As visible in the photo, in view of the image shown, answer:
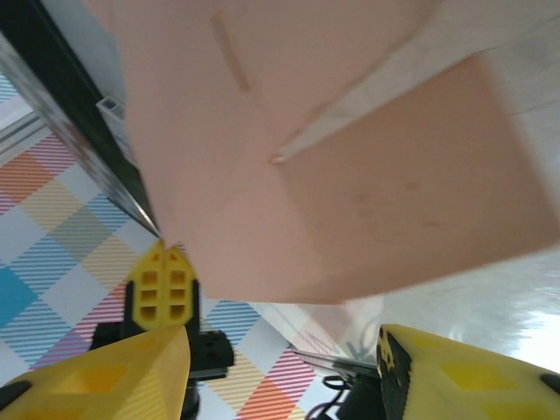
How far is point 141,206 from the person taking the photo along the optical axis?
1.543 ft

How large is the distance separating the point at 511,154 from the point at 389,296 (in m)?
0.162

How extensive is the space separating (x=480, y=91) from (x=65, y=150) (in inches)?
32.83

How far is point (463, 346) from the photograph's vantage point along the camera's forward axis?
0.242ft

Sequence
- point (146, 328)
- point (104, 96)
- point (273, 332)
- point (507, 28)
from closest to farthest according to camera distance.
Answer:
1. point (507, 28)
2. point (146, 328)
3. point (104, 96)
4. point (273, 332)

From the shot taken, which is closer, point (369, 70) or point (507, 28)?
point (507, 28)

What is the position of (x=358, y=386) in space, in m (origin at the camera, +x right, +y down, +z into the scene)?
(0.105, 0.224, 0.437)

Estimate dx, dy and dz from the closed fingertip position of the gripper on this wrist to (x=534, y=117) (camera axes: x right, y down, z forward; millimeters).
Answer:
(79, -64, 14)

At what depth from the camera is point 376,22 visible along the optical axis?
11.8 cm

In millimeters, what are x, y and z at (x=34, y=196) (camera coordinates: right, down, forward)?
(-499, -31, 704)

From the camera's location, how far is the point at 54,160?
73.6 centimetres

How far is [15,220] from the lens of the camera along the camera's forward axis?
68.2cm

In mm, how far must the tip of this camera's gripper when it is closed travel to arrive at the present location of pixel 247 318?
674

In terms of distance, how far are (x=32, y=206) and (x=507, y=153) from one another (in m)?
0.819

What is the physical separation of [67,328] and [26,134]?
41.6cm

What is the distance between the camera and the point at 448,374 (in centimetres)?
7.0

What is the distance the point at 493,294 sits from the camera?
17.9 centimetres

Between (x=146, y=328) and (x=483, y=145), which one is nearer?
(x=483, y=145)

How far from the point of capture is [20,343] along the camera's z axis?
2.039 ft

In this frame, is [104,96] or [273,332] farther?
[273,332]

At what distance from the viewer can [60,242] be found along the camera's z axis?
27.14 inches

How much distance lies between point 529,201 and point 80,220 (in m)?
0.771

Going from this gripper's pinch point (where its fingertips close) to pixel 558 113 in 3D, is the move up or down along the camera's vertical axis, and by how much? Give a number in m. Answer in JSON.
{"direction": "up", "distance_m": 0.064}

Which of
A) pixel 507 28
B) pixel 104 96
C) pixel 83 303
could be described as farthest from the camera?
pixel 83 303

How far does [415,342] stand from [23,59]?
39.3 centimetres

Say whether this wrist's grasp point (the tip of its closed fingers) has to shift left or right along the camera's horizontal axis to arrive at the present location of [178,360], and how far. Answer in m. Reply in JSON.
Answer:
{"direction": "left", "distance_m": 0.025}

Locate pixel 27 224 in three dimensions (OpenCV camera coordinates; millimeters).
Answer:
(-500, 27, 685)
